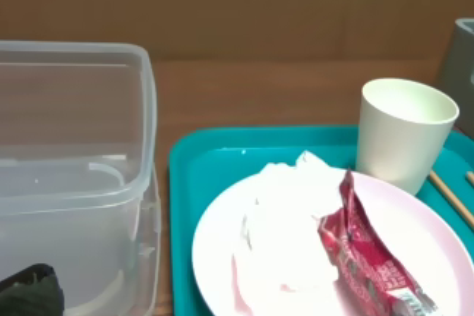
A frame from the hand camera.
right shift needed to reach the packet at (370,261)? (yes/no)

yes

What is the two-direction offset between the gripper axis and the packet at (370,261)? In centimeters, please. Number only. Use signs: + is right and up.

5.2, -14.5

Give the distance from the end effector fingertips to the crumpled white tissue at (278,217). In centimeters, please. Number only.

24.2

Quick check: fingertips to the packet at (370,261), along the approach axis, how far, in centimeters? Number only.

16.8

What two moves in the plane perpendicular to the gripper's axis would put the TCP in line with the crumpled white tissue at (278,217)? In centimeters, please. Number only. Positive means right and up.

-0.9, -13.5

